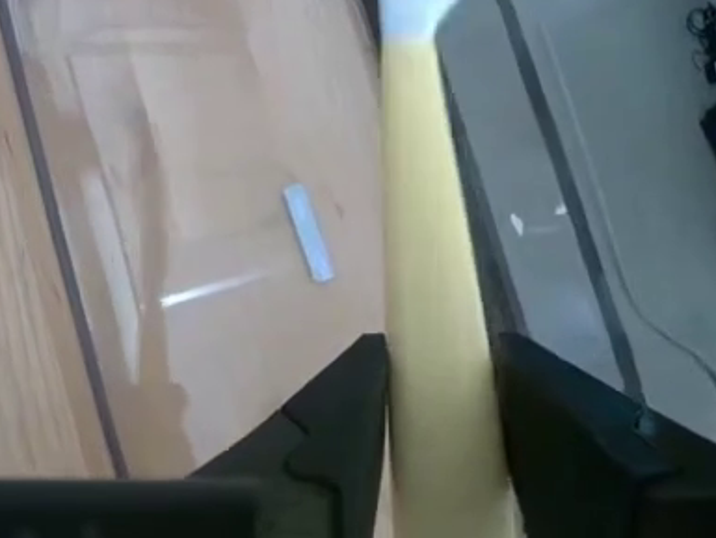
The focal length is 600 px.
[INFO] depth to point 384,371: 3.6 in
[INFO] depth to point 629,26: 76.9 in
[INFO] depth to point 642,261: 68.9 in
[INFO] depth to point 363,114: 10.2 in
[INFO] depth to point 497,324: 10.5 in
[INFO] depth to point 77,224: 7.8 in
